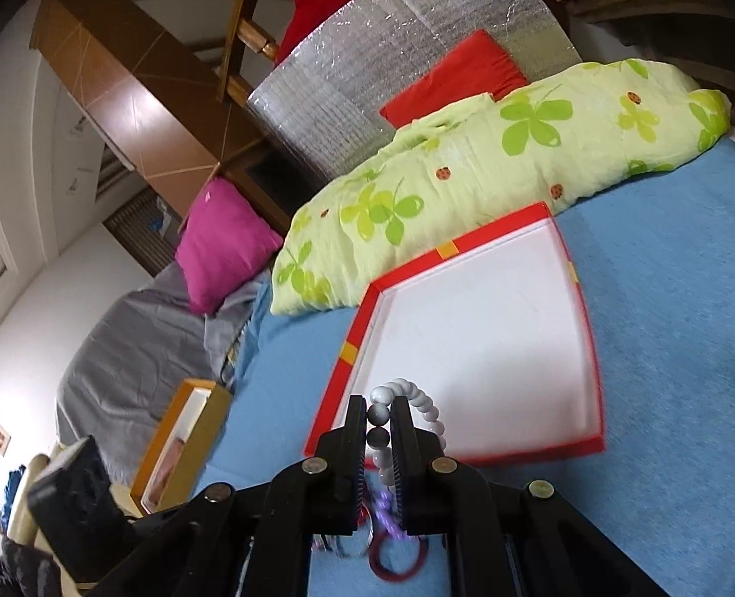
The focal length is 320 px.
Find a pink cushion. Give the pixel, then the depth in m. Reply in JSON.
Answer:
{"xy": [225, 246], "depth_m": 0.871}

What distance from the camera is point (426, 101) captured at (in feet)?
2.435

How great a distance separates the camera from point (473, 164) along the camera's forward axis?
13.43 inches

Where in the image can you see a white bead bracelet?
(414, 400)

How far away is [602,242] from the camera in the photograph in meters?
0.240

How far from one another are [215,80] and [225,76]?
0.118 m

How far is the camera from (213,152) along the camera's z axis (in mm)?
895

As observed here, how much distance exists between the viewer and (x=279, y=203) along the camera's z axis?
1.043 m

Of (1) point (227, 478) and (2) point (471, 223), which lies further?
(1) point (227, 478)

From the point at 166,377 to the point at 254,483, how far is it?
1.855ft

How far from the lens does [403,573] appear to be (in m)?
0.159

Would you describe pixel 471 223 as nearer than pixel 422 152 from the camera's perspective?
Yes

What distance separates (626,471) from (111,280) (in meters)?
4.827

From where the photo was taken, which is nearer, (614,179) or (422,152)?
(614,179)

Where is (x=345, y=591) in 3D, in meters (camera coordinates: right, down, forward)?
(-0.020, 0.234, 0.170)

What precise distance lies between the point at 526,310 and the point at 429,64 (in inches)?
32.58

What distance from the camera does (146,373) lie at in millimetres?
733

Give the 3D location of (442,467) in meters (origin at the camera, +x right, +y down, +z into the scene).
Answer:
(0.020, 0.046, 0.075)

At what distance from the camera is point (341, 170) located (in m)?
1.065
